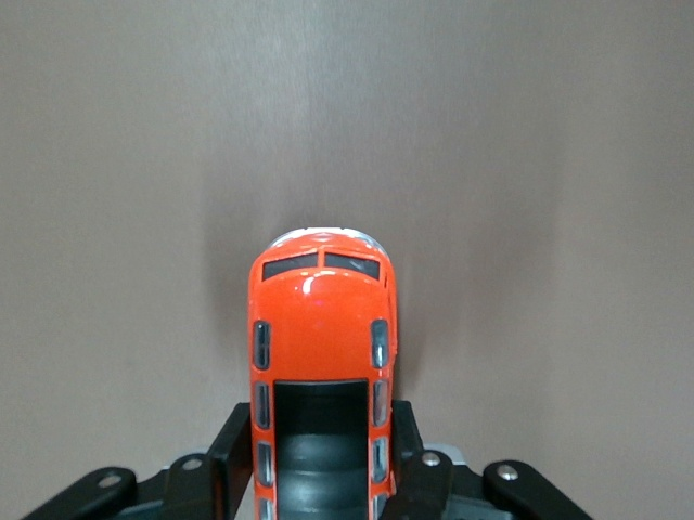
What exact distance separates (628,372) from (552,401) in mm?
35

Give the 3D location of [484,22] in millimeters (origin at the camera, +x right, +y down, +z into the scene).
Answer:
(53, -97, 166)

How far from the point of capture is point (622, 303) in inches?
6.90

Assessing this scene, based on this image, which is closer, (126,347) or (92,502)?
(92,502)

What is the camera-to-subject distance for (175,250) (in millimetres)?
171

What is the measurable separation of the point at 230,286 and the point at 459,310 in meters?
0.095

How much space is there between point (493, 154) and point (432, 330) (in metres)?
0.077

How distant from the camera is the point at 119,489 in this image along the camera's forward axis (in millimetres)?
103

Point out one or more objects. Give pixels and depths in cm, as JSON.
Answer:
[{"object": "bus", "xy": [320, 356], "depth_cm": 12.1}]

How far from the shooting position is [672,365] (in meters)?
0.177

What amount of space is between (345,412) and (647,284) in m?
0.141

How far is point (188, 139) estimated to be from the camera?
0.552ft

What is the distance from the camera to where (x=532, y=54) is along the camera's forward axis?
0.549ft

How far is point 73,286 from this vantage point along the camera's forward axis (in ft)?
0.564

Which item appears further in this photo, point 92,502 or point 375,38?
point 375,38

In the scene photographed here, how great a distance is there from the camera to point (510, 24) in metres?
0.166

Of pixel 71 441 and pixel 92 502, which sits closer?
pixel 92 502

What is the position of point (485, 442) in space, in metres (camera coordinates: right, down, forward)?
(0.058, 0.076, 0.179)
